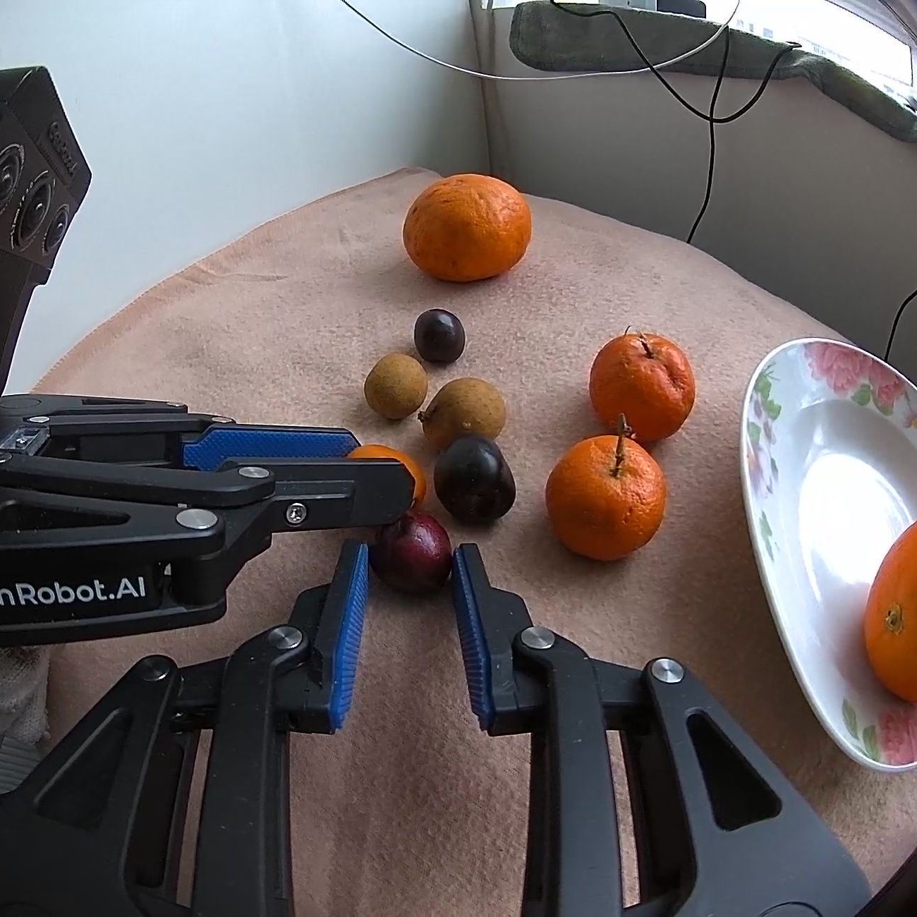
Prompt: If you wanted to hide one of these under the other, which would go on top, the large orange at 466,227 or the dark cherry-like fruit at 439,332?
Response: the large orange

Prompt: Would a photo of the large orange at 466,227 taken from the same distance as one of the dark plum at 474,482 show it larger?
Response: yes

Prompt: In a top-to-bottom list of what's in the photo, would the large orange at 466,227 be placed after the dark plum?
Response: no

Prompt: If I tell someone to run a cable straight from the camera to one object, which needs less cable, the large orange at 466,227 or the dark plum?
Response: the dark plum

